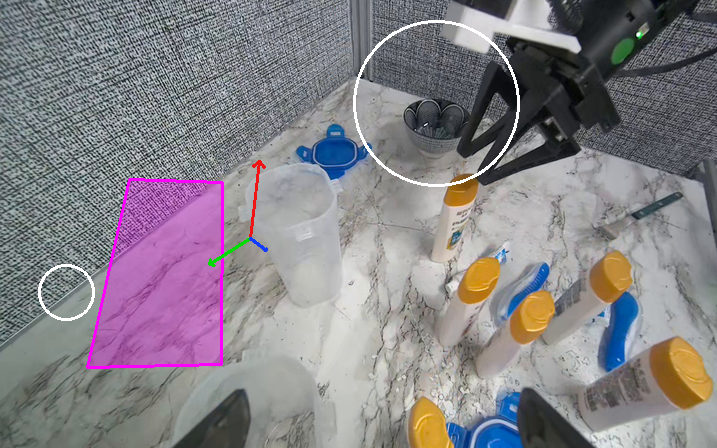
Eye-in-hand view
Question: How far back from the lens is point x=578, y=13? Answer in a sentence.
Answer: The depth is 19 cm.

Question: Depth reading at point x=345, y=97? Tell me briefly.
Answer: About 62 cm.

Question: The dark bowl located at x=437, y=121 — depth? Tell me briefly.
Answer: Somewhere near 52 cm.

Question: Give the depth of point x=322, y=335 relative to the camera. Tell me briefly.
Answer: Looks like 31 cm.

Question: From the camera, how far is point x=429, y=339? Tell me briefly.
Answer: Close to 31 cm.

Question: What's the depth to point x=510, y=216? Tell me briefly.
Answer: About 41 cm from the camera.

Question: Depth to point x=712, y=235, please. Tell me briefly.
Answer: Approximately 39 cm.

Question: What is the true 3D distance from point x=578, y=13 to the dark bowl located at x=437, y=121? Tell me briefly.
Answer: About 33 cm.

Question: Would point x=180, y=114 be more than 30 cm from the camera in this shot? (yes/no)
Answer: yes

